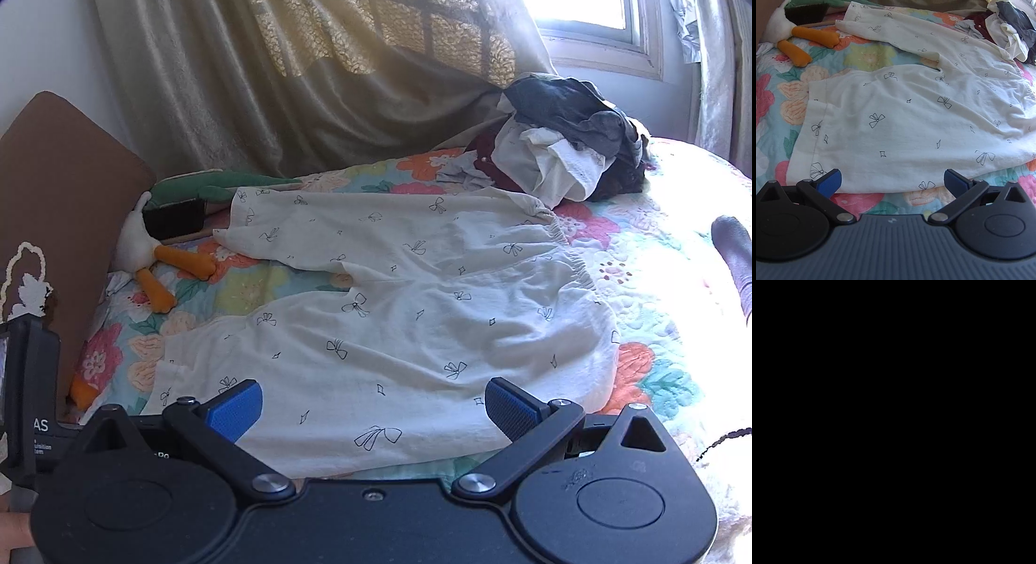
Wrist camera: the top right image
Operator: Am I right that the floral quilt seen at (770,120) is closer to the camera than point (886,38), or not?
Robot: yes
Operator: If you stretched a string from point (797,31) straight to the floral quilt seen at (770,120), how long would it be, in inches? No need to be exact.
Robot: 12 in
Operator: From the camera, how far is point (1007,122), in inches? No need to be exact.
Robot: 12 in
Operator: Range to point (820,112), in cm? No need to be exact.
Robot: 25 cm
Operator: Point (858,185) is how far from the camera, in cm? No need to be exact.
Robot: 21 cm
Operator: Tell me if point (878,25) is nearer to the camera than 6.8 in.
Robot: no
